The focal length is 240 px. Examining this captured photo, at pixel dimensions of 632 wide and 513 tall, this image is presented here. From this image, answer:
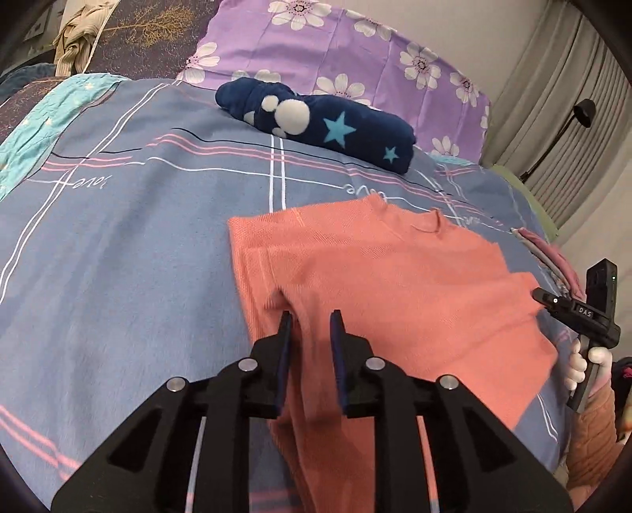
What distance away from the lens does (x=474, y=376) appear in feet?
0.480

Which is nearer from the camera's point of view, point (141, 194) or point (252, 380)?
point (252, 380)

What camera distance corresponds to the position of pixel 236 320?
0.144 metres

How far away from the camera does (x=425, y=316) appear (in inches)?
6.97

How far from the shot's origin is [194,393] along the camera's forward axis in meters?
0.066

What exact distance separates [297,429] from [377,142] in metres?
0.377

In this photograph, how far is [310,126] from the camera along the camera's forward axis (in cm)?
35.3

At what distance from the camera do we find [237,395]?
0.062 metres

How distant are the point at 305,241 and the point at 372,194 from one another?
125 millimetres

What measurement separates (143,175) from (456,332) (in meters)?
0.327

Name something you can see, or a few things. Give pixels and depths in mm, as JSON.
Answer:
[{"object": "blue bed cover", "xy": [119, 237], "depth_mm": 148}, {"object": "purple flowered pillow", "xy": [336, 47], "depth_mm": 682}, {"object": "small orange knit sweater", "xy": [395, 276], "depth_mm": 205}]

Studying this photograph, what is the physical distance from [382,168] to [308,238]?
24.9cm

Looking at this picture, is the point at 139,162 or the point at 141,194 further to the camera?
the point at 139,162

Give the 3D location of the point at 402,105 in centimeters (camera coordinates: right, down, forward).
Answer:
(38.6, -65.1, 85.4)

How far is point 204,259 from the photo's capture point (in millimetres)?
165

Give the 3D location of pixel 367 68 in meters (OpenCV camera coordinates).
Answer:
(0.219, -0.762, 0.750)

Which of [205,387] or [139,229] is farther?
[139,229]

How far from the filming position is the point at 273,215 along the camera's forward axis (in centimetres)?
20.9
